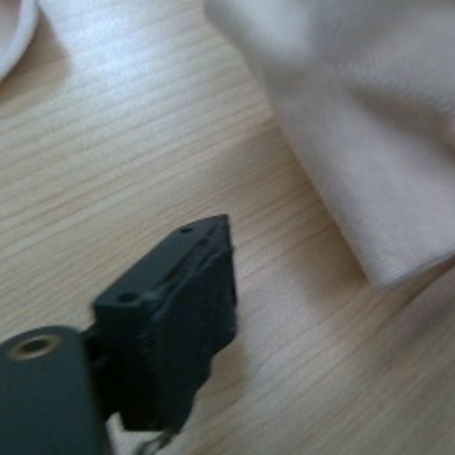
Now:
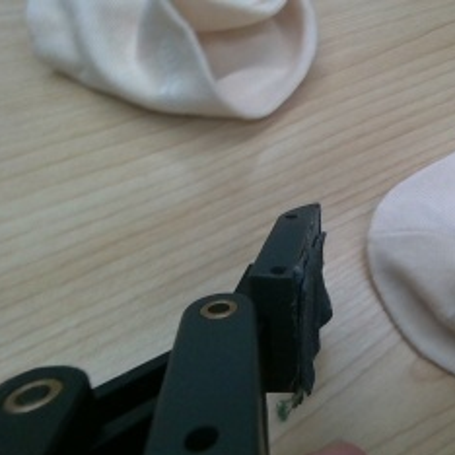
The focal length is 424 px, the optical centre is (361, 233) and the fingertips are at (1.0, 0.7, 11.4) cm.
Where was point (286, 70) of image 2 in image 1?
out of view
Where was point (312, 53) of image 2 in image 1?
[28, 30]
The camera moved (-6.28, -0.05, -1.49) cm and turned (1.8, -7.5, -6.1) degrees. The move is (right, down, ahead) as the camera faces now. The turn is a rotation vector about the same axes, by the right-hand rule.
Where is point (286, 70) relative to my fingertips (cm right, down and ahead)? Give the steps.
In image 1: out of view, so can't triangulate
Depth ≈ 16.7 cm
Right of the camera = (x − centre x) × depth / focal length = (286 − 361) × 16.7 / 424 = -3.0 cm
Down from the camera = (y − centre y) × depth / focal length = (70 − 233) × 16.7 / 424 = -6.4 cm
From the fingertips = (right, down, depth) − fingertips = (-3.0, -6.4, 16.7) − (1.0, 0.7, 11.4) = (-4.0, -7.1, 5.3) cm
Would the fingertips close on that exact spot? no
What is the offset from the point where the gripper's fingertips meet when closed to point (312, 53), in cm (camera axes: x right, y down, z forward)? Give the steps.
In image 1: (28, 30)
Lens distortion: small
Without the rotation = (28, 30) rotated by (-1.8, 7.5, 6.1) degrees = (133, 34)
Shift in x = 133 − 312 = -179 px
Pixels from centre = 133 − 361 = -228 px
Depth = (focal length × move right − pixels from centre × move ahead) / shift = (424 × (-6.28) − (-228) × (-1.49)) / (-179) = (-2662.72 − 339.72) / (-179) = -3002.44 / (-179) = 16.8 cm
Right of the camera = (x − centre x) × depth / focal length = (312 − 361) × 16.8 / 424 = -1.9 cm
Down from the camera = (y − centre y) × depth / focal length = (53 − 233) × 16.8 / 424 = -7.1 cm
From the fingertips = (right, down, depth) − fingertips = (-1.9, -7.1, 16.8) − (1.0, 0.7, 11.4) = (-2.9, -7.8, 5.4) cm
Would the fingertips close on that exact spot? no
